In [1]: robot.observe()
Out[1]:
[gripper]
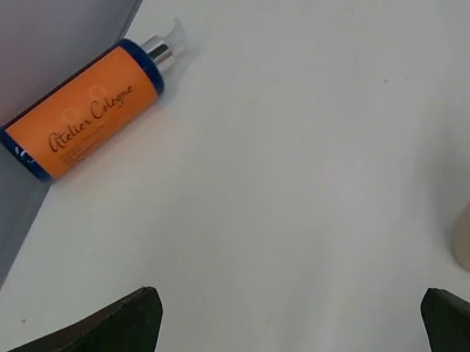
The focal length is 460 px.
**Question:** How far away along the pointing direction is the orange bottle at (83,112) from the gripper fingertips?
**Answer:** 23.8cm

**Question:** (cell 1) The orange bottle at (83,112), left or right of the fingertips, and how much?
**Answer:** left 17.7cm

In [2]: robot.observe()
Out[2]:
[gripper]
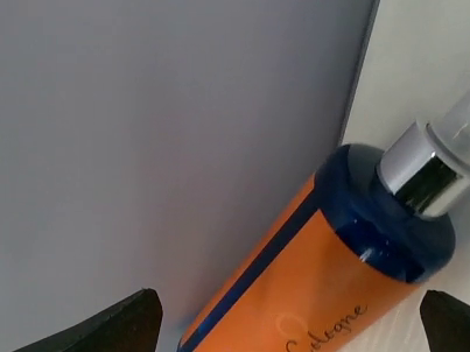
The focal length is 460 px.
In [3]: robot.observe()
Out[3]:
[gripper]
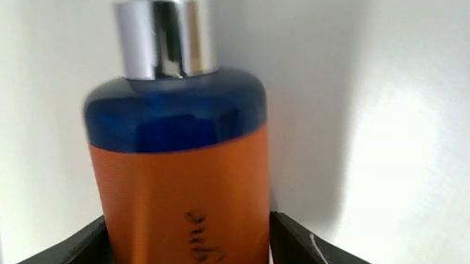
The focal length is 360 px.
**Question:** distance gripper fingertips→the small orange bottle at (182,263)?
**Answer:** 4.8cm

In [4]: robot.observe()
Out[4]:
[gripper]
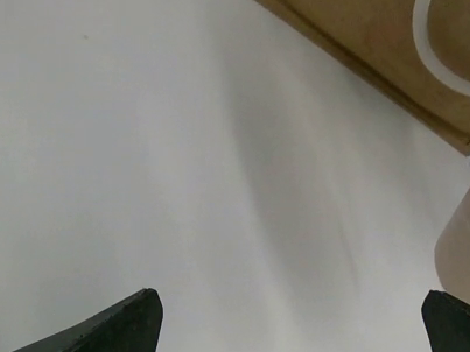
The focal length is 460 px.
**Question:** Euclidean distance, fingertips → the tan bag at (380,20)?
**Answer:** 38.3cm

